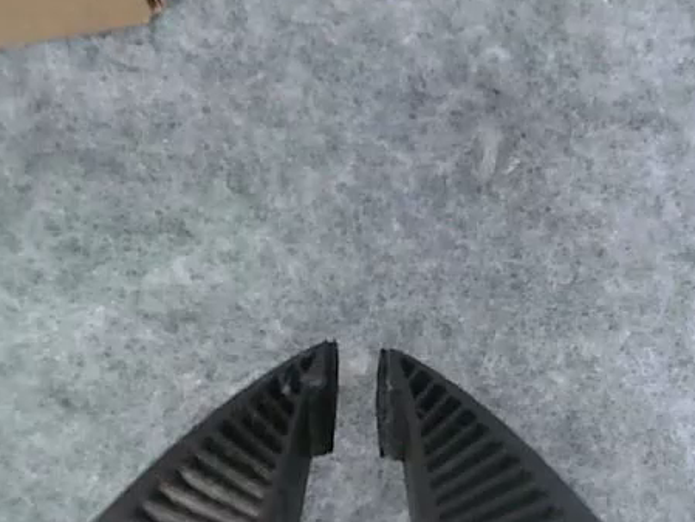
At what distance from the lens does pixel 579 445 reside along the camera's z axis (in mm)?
164

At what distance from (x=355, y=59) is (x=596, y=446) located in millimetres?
111

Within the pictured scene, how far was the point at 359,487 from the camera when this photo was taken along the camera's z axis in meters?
0.165

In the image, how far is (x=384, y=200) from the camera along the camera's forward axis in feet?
0.554

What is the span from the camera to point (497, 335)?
6.54 inches

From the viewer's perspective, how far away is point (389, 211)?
6.65 inches

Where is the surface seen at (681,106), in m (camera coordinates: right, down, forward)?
(0.084, -0.039, 0.170)

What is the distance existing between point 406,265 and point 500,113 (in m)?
0.044

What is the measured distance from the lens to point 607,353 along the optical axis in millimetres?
166

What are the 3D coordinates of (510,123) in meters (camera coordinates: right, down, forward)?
(0.040, -0.034, 0.170)

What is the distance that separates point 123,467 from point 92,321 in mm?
34

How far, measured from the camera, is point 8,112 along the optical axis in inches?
6.71

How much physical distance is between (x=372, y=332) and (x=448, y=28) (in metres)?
0.077

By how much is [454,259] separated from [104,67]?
0.095 meters

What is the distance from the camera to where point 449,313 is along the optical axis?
0.167 meters

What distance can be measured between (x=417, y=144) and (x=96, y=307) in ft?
0.277

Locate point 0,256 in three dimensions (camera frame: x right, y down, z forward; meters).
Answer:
(-0.079, -0.001, 0.168)

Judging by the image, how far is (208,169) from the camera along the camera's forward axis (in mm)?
170
